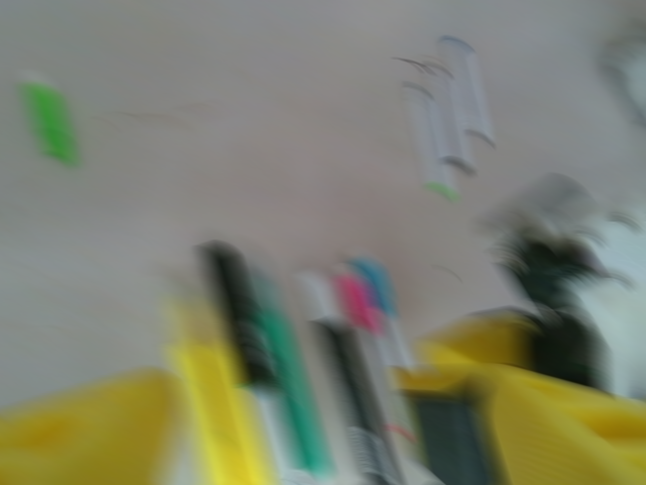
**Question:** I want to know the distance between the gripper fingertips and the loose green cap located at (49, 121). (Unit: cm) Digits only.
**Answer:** 19.6

